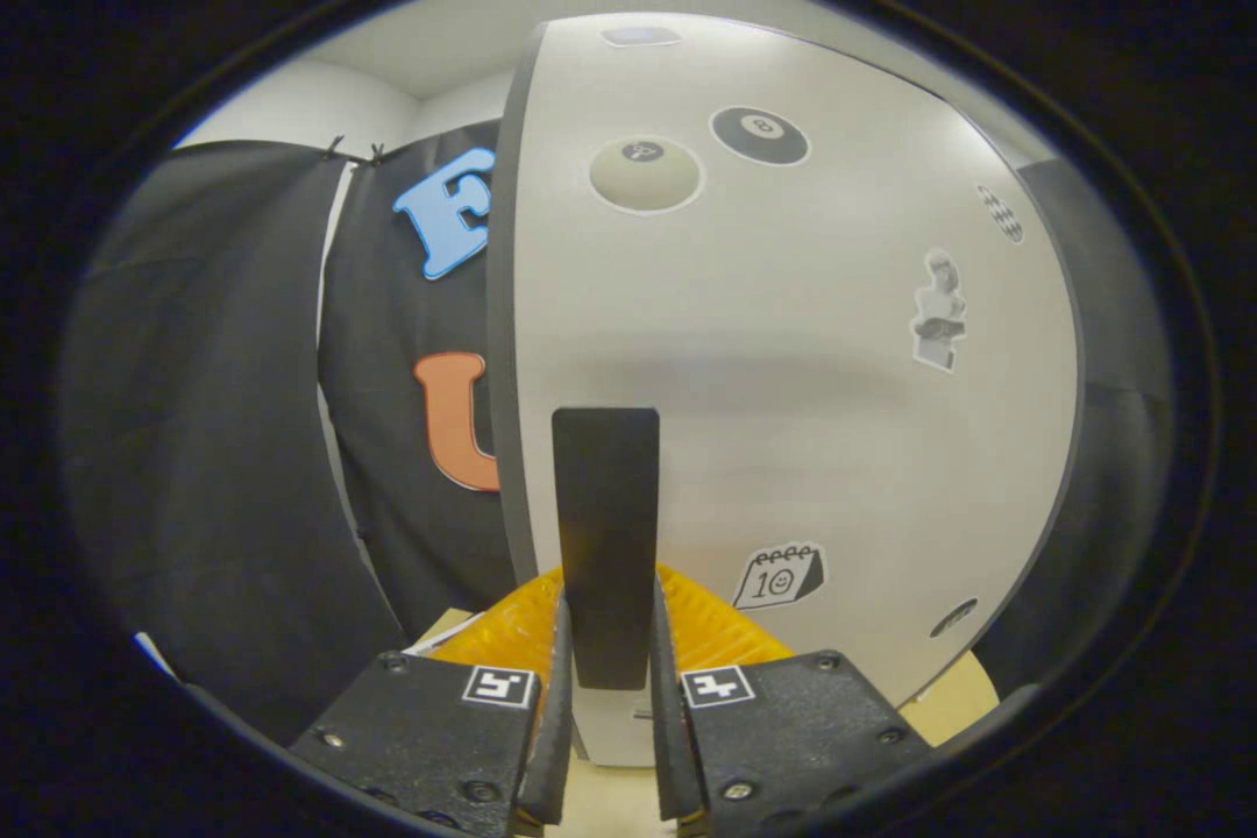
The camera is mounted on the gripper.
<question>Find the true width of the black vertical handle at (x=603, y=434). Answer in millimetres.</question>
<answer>28</answer>
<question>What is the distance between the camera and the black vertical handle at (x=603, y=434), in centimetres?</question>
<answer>10.5</answer>
